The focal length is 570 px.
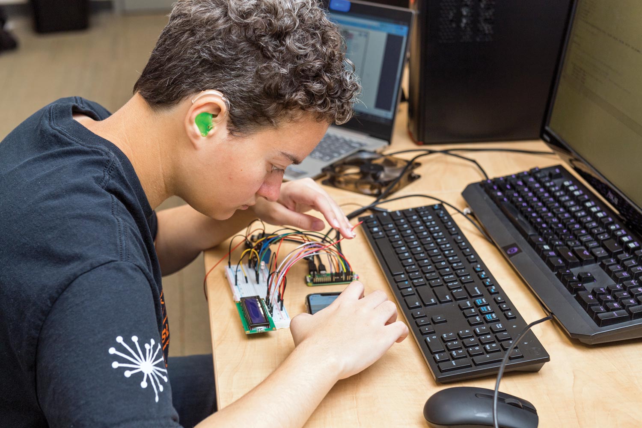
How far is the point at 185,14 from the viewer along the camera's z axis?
2.66ft

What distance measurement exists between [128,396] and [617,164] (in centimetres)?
83

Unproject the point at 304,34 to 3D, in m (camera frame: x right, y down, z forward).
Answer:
(-0.02, -0.25, 0.78)

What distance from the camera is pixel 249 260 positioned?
3.20 feet

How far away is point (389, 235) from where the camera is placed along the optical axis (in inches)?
39.7

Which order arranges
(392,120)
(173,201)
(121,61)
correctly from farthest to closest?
(121,61), (173,201), (392,120)

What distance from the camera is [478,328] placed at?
79 cm

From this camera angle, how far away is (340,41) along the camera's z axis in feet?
2.75

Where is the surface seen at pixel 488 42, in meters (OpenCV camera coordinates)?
(0.38, -0.39, 1.29)

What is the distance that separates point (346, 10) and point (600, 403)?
1.02 metres

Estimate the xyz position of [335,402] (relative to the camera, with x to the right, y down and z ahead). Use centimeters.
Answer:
(2, 24, 71)

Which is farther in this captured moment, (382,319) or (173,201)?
(173,201)

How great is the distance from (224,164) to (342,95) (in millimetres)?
198

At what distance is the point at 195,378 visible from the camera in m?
1.08

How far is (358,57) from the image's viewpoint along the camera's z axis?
139 centimetres

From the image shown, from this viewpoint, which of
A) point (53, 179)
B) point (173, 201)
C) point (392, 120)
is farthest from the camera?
point (173, 201)

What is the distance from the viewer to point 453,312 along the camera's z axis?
823mm

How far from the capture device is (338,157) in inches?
52.7

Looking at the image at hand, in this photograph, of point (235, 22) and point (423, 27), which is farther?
point (423, 27)

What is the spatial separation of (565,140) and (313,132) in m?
0.56

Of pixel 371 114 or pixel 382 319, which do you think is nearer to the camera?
pixel 382 319

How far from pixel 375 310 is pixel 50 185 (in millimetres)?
446

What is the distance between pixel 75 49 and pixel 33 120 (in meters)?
3.58
